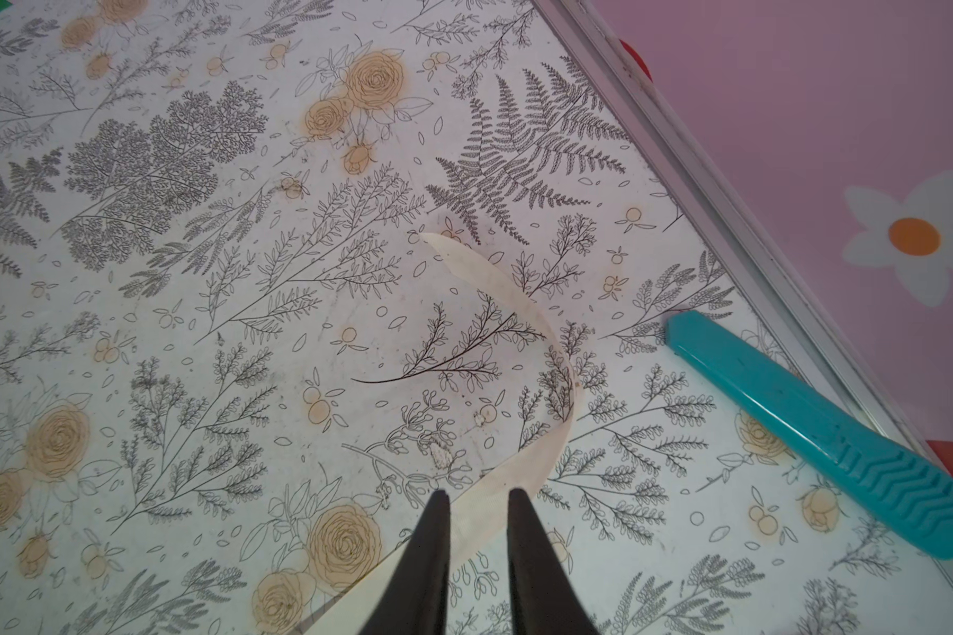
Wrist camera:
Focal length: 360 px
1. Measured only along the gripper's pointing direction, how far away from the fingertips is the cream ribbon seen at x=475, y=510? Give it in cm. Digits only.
5.8
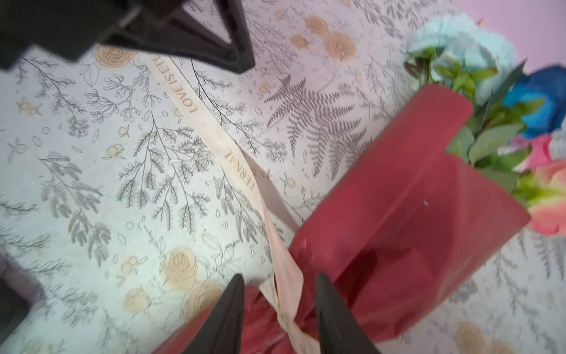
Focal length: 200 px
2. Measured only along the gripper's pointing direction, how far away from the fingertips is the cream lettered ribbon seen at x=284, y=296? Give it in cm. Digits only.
2.0
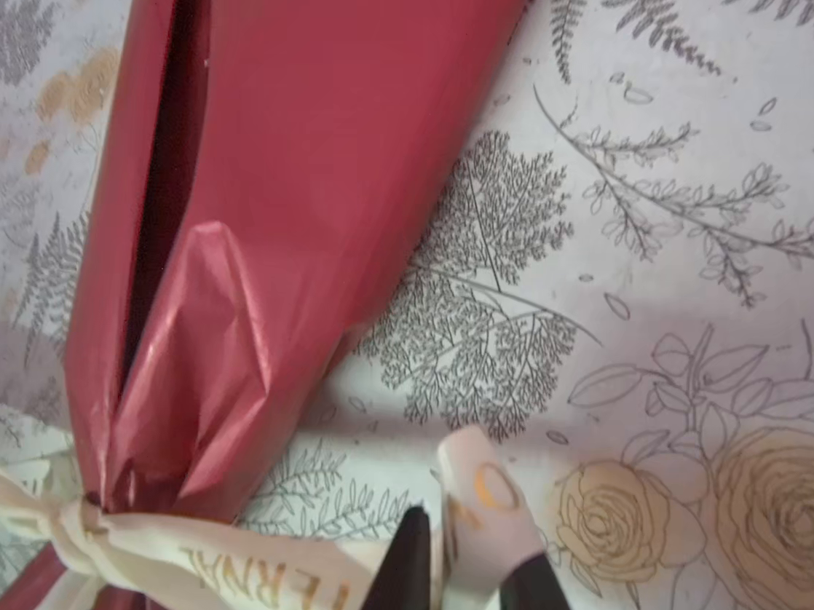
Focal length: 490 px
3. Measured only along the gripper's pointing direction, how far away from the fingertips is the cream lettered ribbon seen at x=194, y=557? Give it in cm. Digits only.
1.2
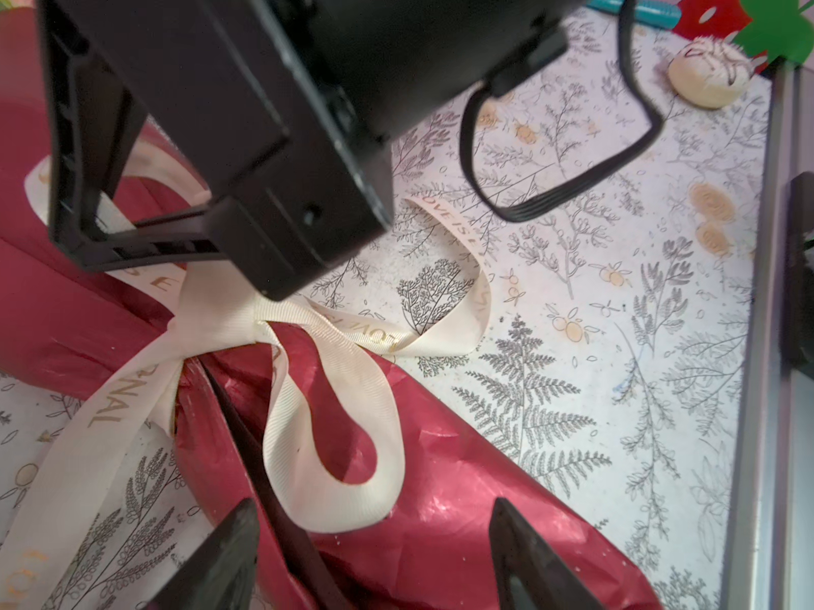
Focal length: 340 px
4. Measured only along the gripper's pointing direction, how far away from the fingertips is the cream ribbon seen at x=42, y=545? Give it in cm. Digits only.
2.7
